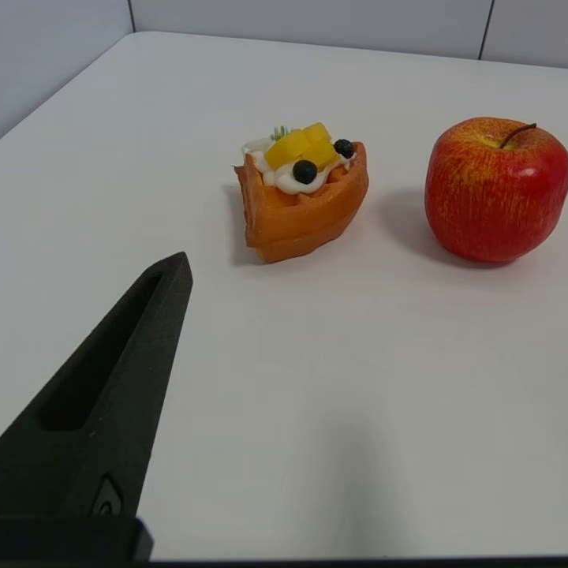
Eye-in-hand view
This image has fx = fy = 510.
Measured across, the apple comes to 73 millimetres.
